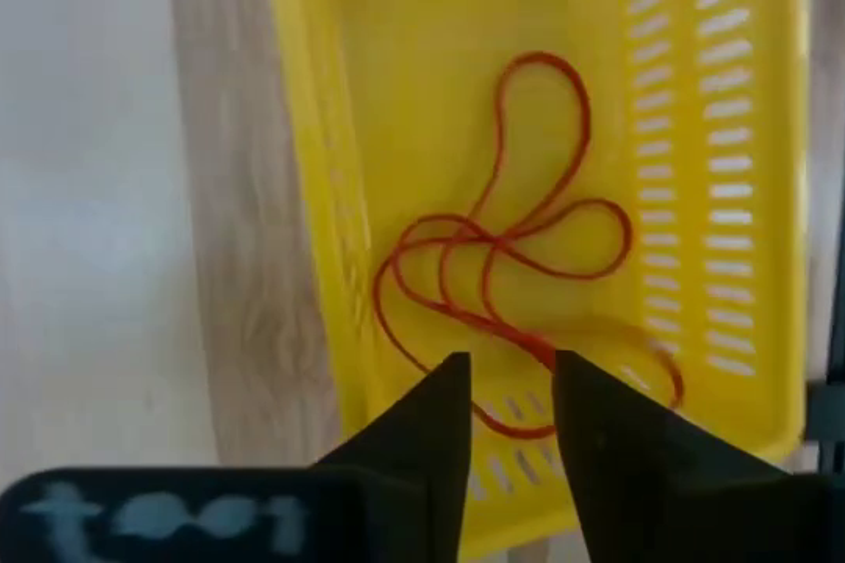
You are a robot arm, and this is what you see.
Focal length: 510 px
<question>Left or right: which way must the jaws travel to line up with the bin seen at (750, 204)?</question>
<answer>Right, I think.</answer>
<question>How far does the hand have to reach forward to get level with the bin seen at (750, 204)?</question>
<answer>Close to 31 millimetres.</answer>
